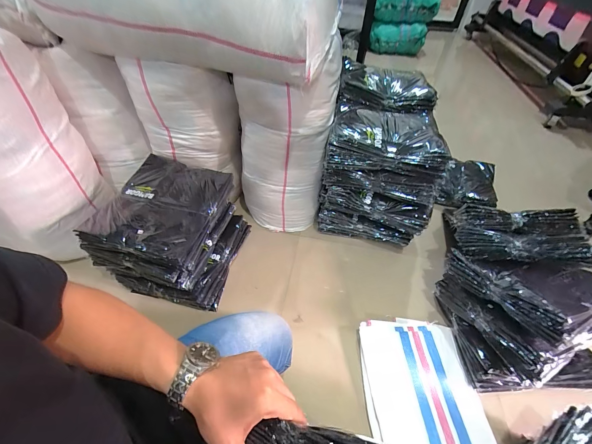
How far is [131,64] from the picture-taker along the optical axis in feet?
2.133

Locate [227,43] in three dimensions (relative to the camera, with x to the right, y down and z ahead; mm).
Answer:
(-139, -360, 550)

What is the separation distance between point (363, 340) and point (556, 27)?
1997 millimetres

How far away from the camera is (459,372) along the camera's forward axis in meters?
0.716

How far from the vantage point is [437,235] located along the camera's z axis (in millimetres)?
1047

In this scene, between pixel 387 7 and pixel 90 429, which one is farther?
pixel 387 7

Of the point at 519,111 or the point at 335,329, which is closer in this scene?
the point at 335,329

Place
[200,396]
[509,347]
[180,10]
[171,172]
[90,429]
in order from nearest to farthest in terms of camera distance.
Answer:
1. [90,429]
2. [200,396]
3. [180,10]
4. [509,347]
5. [171,172]

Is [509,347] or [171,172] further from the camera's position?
[171,172]

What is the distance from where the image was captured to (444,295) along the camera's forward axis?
0.800 meters

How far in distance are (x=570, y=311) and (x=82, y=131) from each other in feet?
4.340

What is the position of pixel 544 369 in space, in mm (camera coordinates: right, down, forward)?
(562, 334, 615)

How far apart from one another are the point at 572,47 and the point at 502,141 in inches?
20.36

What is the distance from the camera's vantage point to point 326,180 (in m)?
0.852

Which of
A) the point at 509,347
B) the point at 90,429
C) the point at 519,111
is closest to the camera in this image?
the point at 90,429

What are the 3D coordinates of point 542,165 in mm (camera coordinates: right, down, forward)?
(1273, -291, 1406)

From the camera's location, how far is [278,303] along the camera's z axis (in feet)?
2.851

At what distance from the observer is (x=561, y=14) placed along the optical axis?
143.4 centimetres

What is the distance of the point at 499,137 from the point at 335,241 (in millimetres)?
1388

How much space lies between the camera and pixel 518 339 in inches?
25.58

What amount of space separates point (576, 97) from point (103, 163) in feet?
6.985

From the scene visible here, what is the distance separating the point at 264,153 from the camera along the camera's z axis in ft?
2.751

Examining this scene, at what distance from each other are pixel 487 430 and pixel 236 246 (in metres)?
0.826
